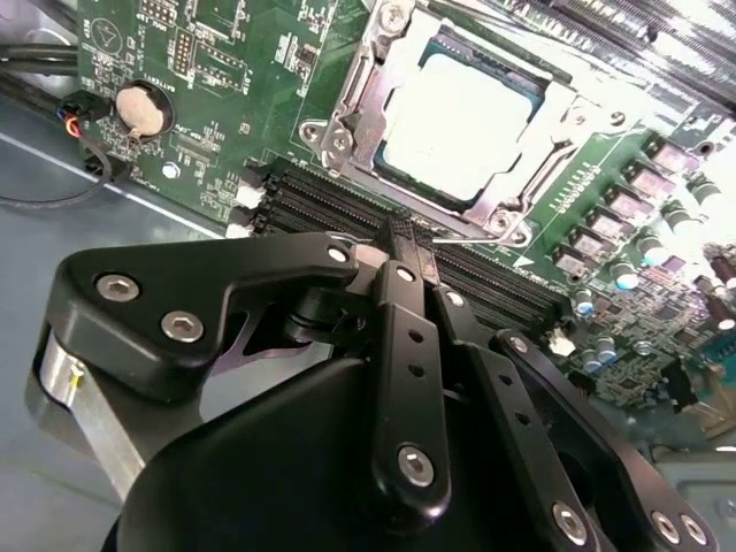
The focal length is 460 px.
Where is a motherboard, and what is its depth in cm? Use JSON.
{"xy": [550, 137], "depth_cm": 15.5}
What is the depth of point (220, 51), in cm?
16.6
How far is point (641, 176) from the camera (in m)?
0.156
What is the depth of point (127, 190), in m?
0.207
